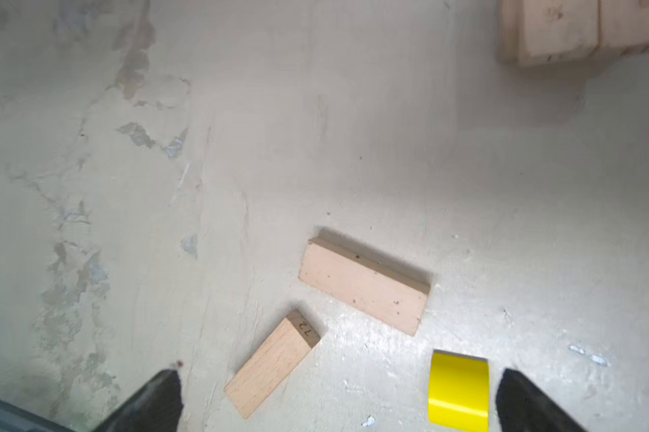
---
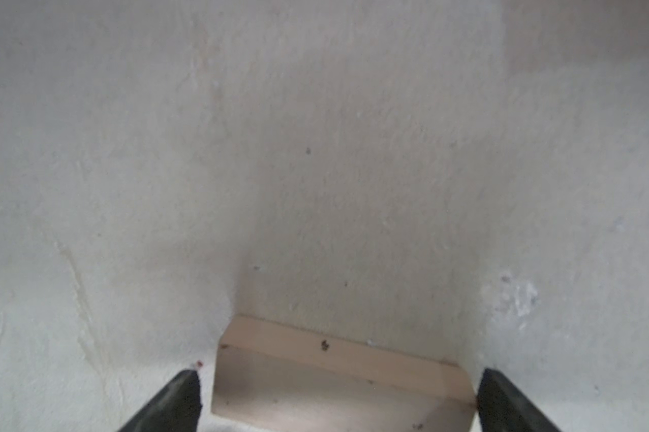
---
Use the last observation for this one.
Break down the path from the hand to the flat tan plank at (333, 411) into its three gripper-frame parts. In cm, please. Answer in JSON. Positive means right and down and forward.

{"right_cm": -0.1, "down_cm": 0.8, "forward_cm": 0.1}

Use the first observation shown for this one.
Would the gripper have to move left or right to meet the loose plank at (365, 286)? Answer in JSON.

{"value": "right"}

